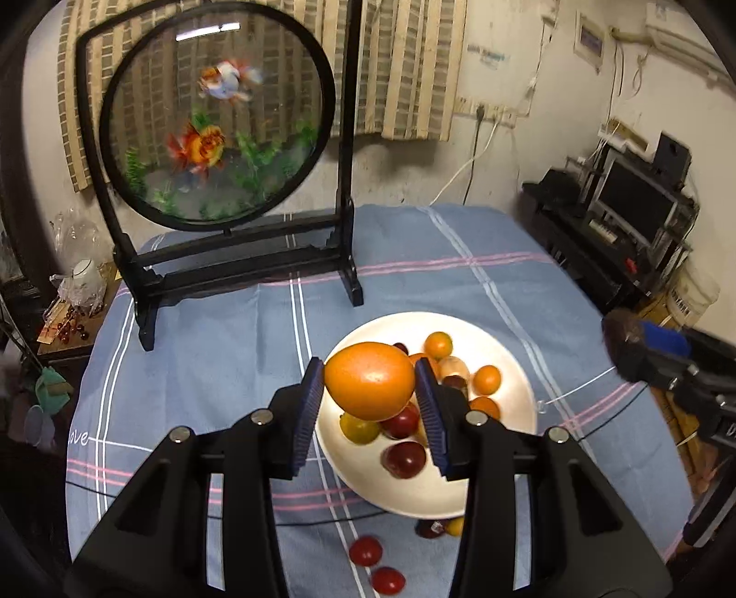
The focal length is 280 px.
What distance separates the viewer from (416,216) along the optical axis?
586 millimetres

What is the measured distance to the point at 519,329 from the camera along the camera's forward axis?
38.4cm

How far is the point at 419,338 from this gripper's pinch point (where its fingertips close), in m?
0.242

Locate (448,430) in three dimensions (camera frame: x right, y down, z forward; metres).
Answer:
(0.024, 0.041, 0.073)

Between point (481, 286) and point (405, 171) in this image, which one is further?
point (405, 171)

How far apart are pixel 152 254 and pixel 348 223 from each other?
29.9 centimetres

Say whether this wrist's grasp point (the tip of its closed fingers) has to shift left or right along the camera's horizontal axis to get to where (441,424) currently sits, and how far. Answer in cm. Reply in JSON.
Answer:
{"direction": "right", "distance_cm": 2.3}

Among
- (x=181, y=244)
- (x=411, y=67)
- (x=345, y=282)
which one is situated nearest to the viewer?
(x=181, y=244)

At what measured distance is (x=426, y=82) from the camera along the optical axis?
2.354 feet

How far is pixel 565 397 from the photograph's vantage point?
30.3 centimetres

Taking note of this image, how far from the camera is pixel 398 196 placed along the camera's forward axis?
3.693 ft

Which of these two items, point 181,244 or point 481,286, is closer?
point 181,244

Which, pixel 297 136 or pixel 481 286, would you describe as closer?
pixel 297 136

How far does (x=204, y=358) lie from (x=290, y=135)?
0.997ft

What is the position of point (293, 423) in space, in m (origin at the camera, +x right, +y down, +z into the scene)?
(-0.022, 0.040, 0.076)

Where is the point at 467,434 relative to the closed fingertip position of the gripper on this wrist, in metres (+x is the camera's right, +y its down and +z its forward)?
(0.029, 0.006, -0.060)

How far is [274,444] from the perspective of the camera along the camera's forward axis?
69mm

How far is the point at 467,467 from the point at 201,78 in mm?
377

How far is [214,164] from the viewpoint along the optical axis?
0.281 m

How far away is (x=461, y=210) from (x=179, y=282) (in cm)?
60.0

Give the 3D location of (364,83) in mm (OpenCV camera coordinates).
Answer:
(-12, -660, 721)

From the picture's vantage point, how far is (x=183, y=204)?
29.5 cm

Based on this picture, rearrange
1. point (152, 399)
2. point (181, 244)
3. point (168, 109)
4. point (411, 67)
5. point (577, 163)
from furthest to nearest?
point (577, 163) > point (411, 67) > point (181, 244) > point (152, 399) > point (168, 109)

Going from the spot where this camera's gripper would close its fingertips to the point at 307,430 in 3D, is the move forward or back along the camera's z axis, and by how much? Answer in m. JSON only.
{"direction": "back", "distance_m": 0.046}

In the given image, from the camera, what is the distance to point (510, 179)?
114.9cm

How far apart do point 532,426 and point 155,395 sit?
0.464 metres

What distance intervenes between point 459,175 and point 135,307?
1169mm
